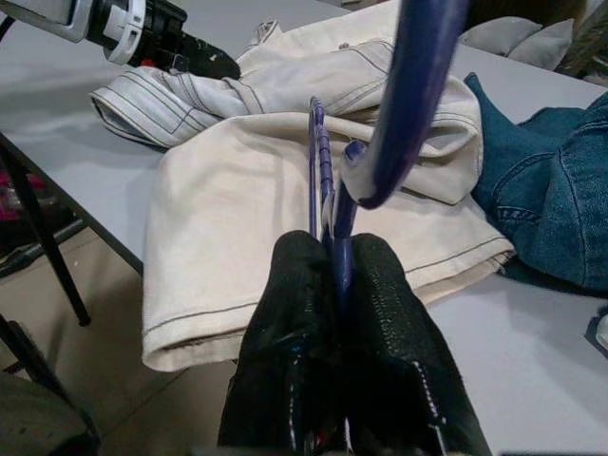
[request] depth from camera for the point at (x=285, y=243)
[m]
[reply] 0.082m.
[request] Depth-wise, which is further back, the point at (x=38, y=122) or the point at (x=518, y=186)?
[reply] The point at (x=38, y=122).
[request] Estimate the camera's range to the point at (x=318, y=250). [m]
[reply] 0.081m.
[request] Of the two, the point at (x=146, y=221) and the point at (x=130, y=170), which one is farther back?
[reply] The point at (x=130, y=170).
